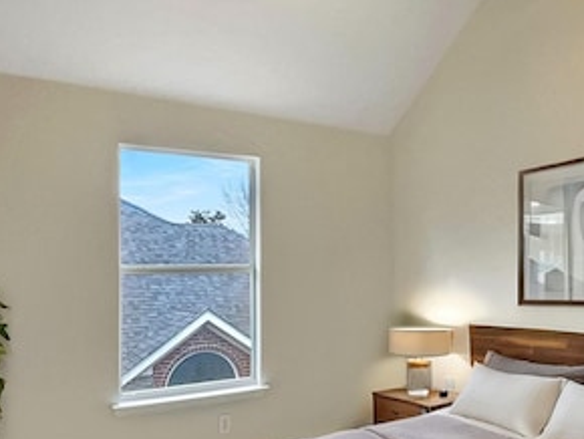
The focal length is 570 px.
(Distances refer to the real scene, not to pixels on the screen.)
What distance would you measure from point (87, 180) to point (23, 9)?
102 centimetres

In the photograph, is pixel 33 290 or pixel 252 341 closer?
pixel 33 290

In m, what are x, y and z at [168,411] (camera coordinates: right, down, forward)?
(-0.80, 1.26, 3.78)

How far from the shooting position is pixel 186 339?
3.99 meters

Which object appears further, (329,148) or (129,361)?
(329,148)

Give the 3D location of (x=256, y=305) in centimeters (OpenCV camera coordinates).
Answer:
(-25, 63, 420)

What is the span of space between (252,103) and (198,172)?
62 cm

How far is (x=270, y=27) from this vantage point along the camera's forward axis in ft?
11.9

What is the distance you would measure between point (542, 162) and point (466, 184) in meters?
0.64

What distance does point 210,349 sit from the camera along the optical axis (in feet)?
13.4

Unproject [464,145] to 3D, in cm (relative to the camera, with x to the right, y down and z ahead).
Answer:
(125, -53, 408)

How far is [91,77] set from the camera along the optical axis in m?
3.59

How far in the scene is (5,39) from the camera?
324 cm

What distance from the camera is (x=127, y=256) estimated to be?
3818 mm

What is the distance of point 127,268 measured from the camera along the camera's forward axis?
379 cm

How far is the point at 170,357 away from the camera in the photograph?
12.9 feet

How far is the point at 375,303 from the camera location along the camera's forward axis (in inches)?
183

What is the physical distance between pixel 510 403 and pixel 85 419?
249 centimetres

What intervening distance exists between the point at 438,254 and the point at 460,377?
90 centimetres

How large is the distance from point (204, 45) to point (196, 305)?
1.74 m

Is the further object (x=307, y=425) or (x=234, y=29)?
(x=307, y=425)
